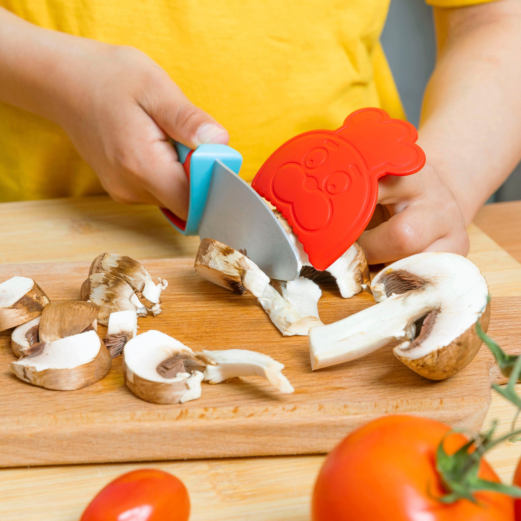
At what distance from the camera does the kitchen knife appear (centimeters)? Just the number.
38.7
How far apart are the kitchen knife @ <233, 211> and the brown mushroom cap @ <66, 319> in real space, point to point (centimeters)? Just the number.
9.7
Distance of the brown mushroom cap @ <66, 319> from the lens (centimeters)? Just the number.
34.3
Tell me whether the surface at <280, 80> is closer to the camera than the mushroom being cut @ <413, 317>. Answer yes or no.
no
